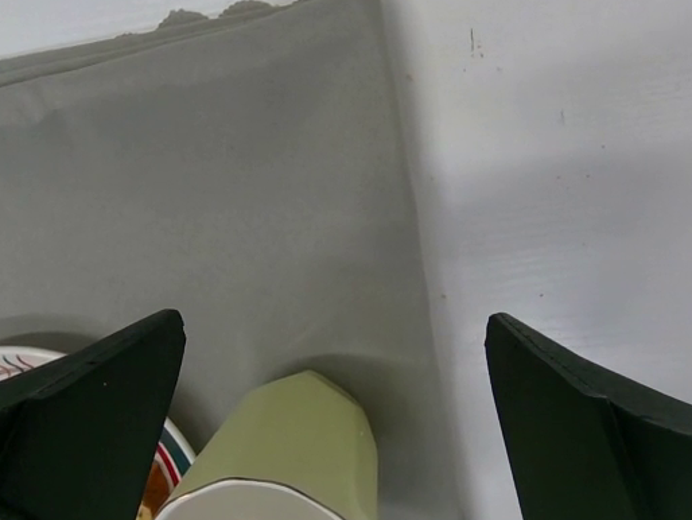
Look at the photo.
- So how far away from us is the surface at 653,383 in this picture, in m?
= 0.269
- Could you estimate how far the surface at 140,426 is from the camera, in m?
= 0.124
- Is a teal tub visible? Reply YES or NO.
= NO
